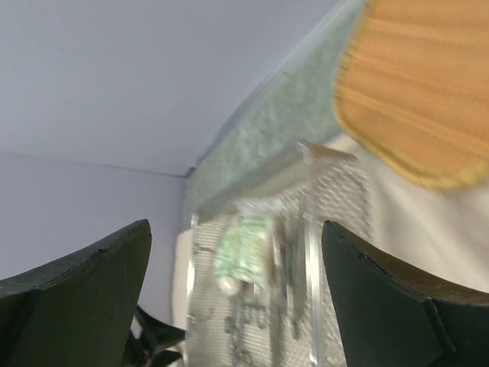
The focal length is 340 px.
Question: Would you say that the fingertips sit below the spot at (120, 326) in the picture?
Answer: No.

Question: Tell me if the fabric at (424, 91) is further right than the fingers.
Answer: yes

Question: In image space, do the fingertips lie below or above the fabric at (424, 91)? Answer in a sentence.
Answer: In the picture, the fingertips are below the fabric at (424, 91).

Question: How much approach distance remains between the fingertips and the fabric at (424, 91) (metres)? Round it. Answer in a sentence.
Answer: Along the gripper's pointing direction, the fabric at (424, 91) lies ahead of the fingertips by 0.13 m.

